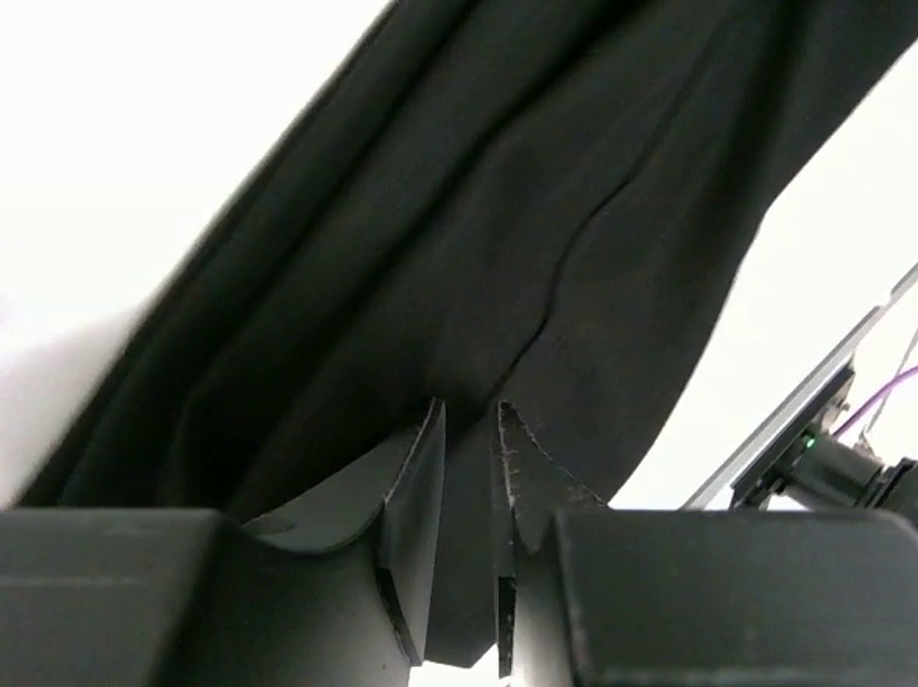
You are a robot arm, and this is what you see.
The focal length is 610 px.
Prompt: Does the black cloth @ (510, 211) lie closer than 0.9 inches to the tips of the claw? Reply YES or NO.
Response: NO

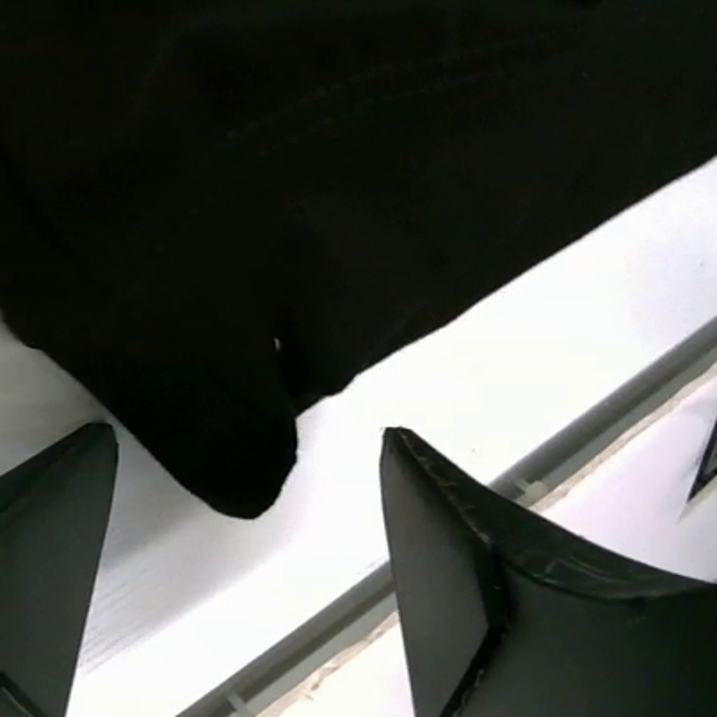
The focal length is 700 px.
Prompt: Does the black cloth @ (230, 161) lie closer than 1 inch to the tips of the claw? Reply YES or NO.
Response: NO

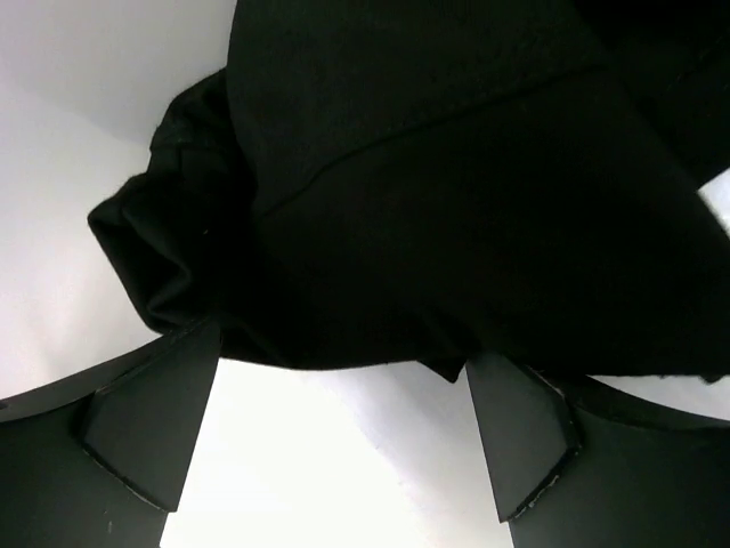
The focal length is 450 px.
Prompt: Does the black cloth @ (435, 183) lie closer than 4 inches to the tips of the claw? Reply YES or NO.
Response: YES

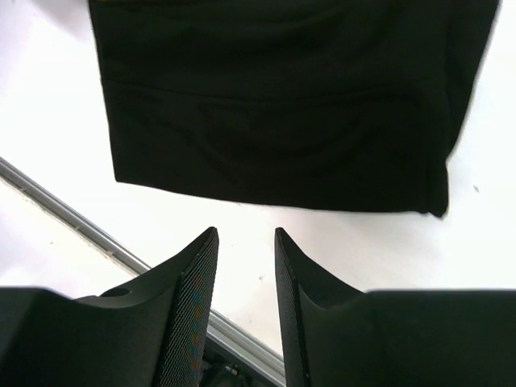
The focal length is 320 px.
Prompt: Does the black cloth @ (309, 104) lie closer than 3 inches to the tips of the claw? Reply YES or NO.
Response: NO

